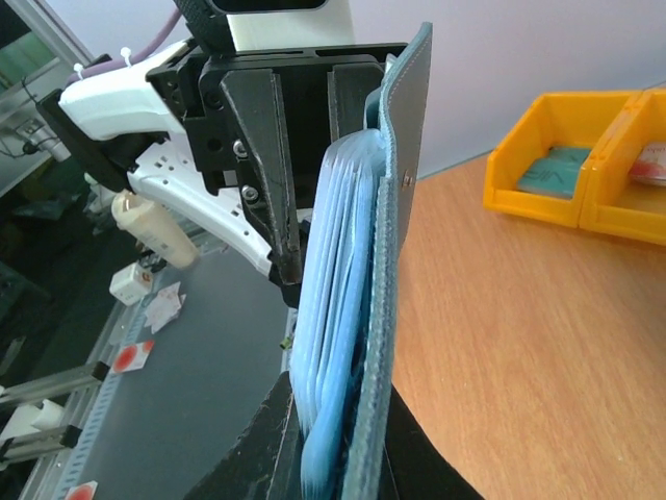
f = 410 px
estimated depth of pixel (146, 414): 61.4 cm.
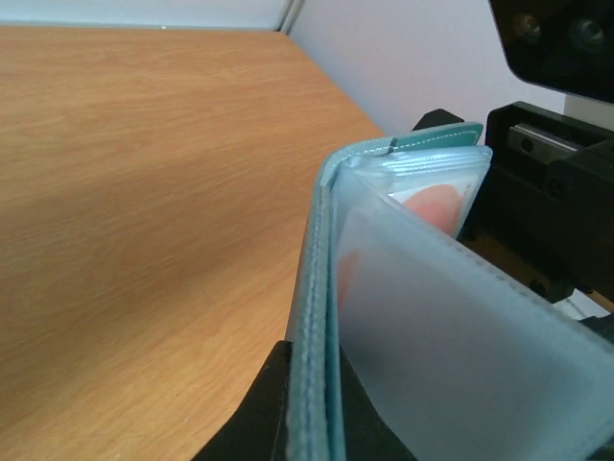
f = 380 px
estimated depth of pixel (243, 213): 45.7 cm.
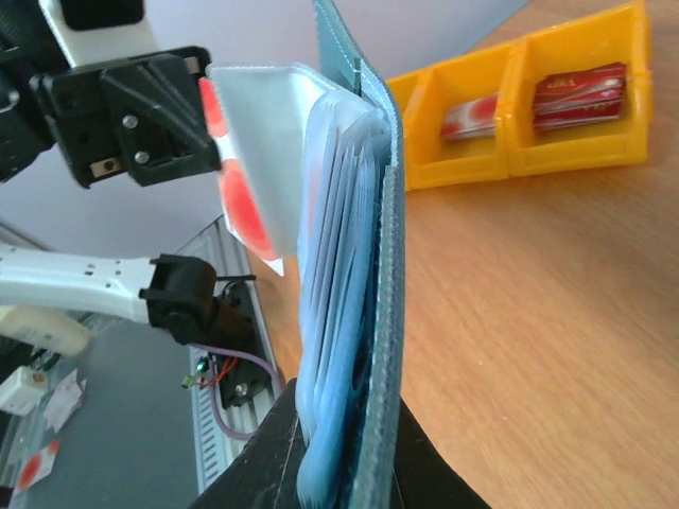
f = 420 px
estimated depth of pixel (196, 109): 21.0 cm.
